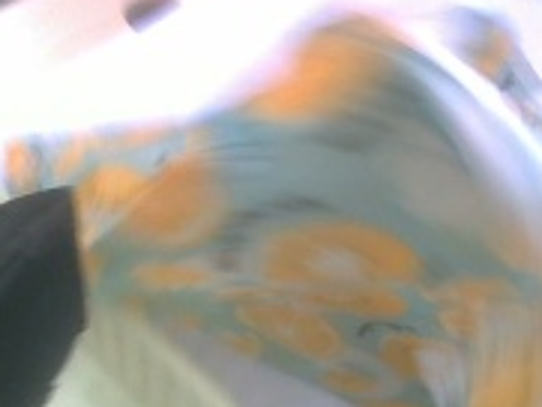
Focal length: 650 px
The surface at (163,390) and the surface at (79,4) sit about twenty-nine centimetres from each other.
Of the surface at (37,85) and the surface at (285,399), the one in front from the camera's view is the surface at (285,399).
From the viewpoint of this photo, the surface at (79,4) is forty-five centimetres away.
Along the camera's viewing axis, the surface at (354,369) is thirty-two centimetres out.
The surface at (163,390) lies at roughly twenty-nine centimetres from the camera.
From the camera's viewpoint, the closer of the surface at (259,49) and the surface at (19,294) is the surface at (19,294).
